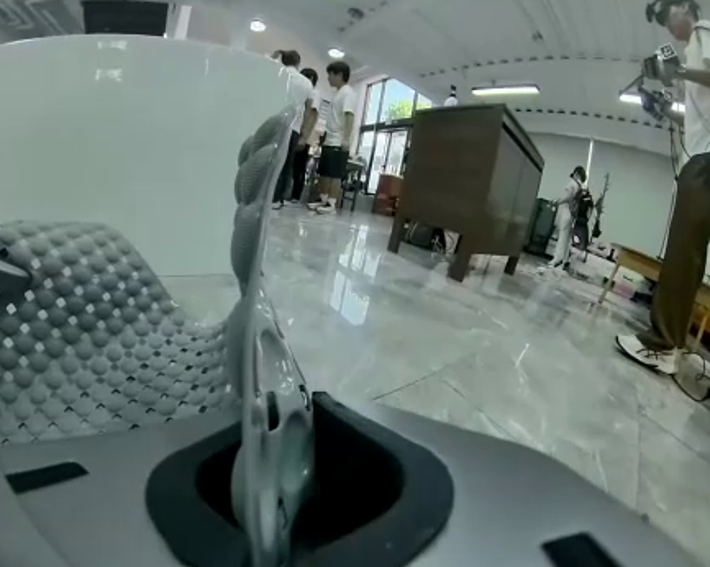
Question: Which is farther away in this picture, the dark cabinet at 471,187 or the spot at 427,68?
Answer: the spot at 427,68

